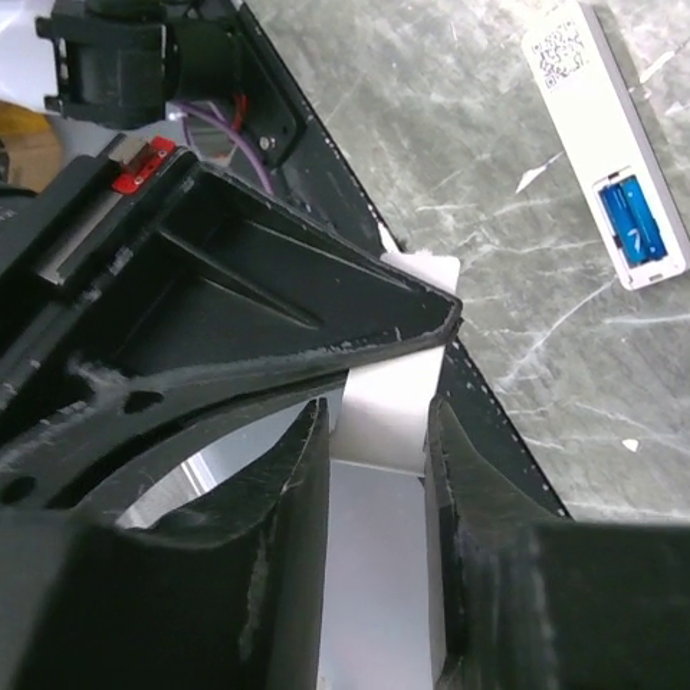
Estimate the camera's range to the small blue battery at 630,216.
~296 millimeters.
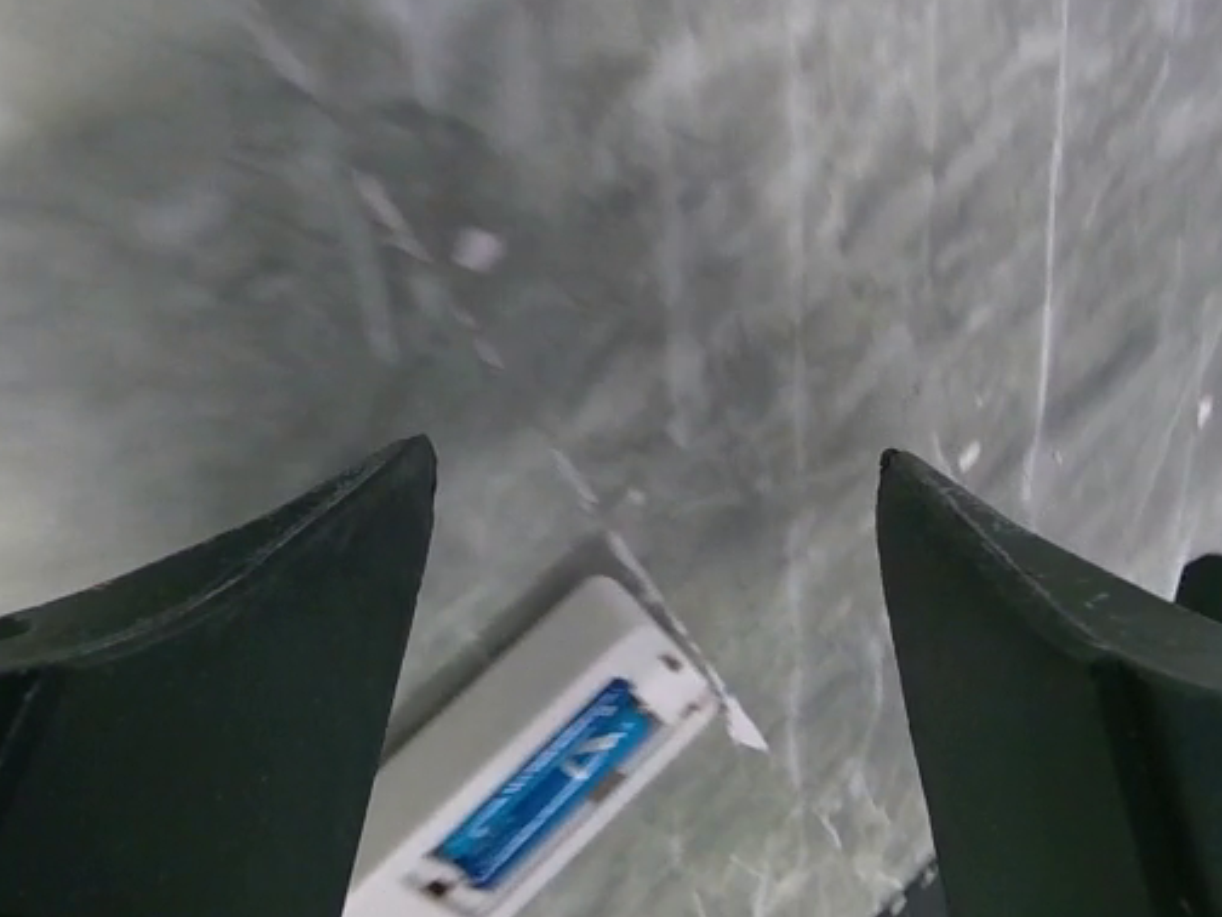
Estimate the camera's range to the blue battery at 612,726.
~180 millimeters.
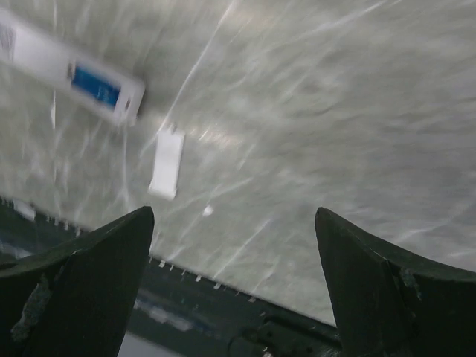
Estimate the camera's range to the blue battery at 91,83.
~240 millimeters.
